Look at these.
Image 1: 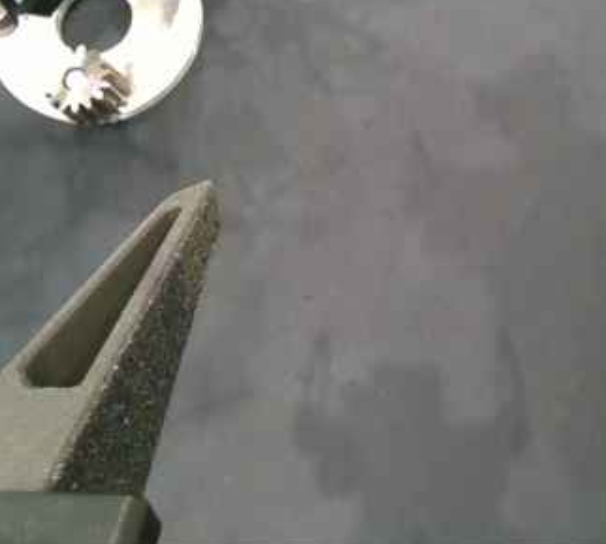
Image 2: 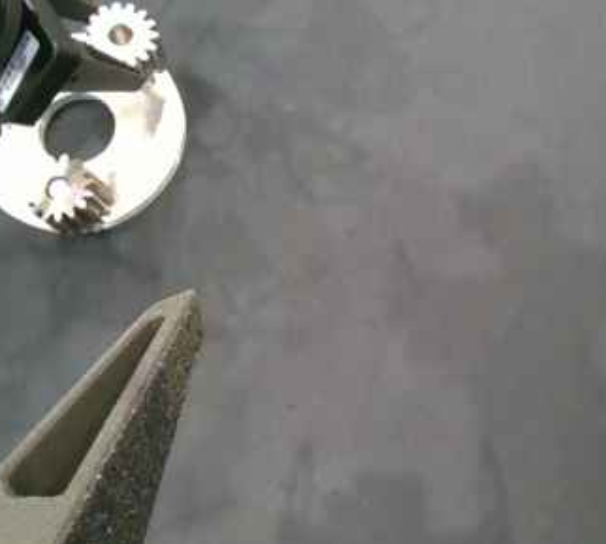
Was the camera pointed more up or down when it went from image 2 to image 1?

Down.

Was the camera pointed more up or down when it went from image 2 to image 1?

Down.

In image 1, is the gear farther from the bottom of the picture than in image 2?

Yes.

